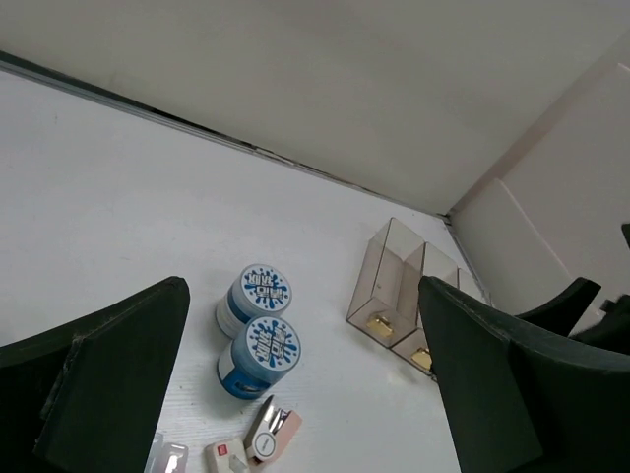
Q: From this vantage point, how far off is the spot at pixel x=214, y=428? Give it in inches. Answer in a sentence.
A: From the viewpoint of this photo, the spot at pixel x=214, y=428 is 14.4 in away.
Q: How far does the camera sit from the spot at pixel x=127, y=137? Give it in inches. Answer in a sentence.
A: In camera coordinates, the spot at pixel x=127, y=137 has a depth of 21.5 in.
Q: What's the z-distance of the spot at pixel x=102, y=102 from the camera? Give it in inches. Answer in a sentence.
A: The spot at pixel x=102, y=102 has a depth from the camera of 22.3 in.
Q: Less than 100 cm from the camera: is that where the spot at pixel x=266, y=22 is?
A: Yes.
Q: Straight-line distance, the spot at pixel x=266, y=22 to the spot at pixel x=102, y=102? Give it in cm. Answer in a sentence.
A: The spot at pixel x=266, y=22 and the spot at pixel x=102, y=102 are 26.9 cm apart.
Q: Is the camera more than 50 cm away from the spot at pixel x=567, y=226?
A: Yes.
